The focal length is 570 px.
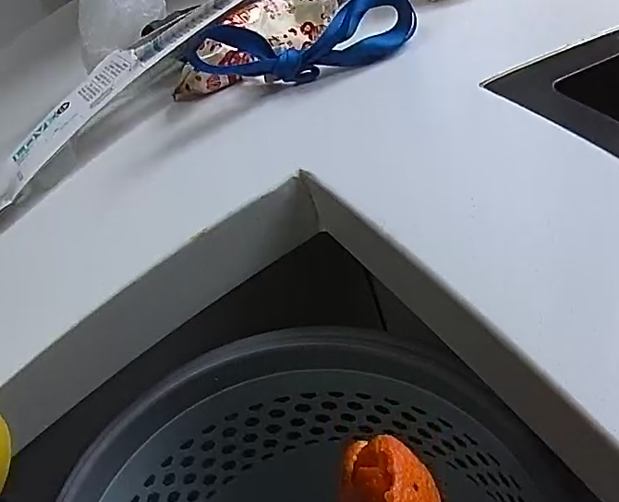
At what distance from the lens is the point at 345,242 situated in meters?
0.242

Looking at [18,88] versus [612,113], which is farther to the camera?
[18,88]

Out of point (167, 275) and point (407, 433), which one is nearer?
point (167, 275)

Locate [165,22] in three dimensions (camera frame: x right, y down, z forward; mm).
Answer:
(-104, -167, 375)

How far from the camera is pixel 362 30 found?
341 mm

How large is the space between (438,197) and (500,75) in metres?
0.100

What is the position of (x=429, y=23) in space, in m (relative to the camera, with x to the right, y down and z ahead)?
(0.067, -0.144, 0.326)

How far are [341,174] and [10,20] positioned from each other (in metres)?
0.619

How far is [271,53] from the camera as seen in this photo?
0.288m

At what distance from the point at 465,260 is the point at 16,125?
43.3 cm

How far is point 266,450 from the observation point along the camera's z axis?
0.309 meters

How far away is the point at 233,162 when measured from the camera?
0.265m

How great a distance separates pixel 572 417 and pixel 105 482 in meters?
0.224

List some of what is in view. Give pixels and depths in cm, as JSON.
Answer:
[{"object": "L-shaped white countertop", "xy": [574, 250], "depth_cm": 17.0}]

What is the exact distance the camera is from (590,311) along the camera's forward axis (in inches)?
5.97

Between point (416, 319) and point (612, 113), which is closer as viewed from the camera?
point (416, 319)

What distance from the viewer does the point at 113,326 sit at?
0.765ft

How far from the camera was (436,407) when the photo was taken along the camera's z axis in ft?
0.785
